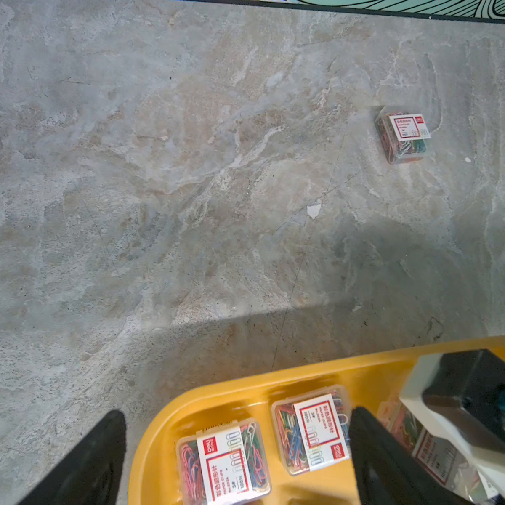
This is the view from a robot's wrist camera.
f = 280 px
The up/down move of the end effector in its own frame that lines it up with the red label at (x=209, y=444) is 13.2cm down.
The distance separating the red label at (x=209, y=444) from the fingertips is 15.2cm.
